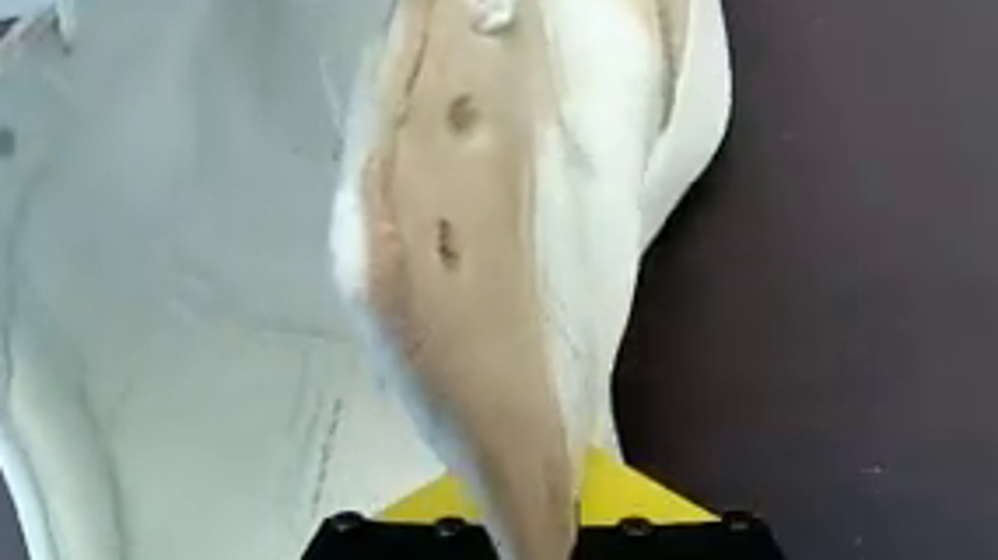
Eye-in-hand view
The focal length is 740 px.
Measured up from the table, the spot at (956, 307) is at 0 millimetres.
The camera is 172 millimetres above the table.
